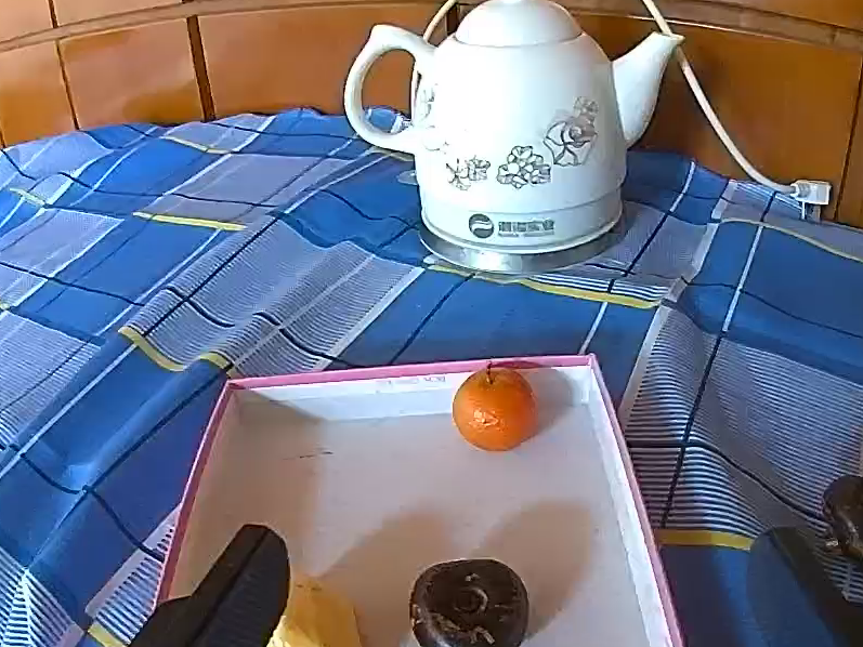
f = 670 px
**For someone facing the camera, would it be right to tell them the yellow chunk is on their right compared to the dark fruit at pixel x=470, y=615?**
yes

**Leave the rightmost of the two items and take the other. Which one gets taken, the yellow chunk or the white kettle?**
the yellow chunk

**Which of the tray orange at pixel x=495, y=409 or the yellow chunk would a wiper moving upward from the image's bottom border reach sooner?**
the yellow chunk

